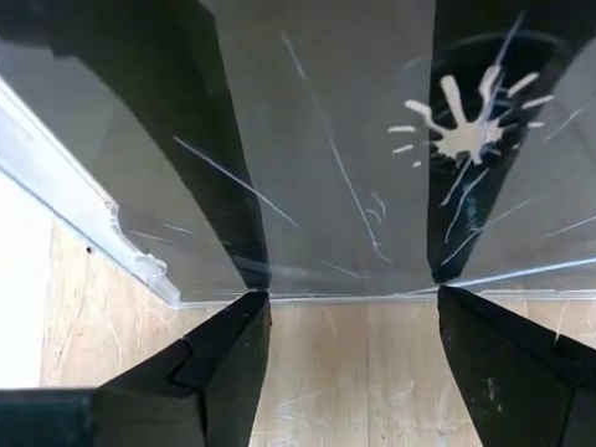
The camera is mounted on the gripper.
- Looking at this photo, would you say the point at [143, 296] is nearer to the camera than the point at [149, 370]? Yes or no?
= No.
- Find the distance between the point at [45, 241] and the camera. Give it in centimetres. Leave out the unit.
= 11.7
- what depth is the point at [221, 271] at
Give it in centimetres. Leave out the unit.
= 10.1
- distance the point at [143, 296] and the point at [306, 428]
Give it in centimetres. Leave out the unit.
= 5.7
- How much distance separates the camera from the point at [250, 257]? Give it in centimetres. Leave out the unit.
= 9.4
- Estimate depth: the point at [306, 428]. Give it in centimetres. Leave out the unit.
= 10.5
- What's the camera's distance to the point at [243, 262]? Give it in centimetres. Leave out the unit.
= 9.7
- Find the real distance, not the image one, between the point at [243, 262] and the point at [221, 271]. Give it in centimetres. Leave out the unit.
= 0.8
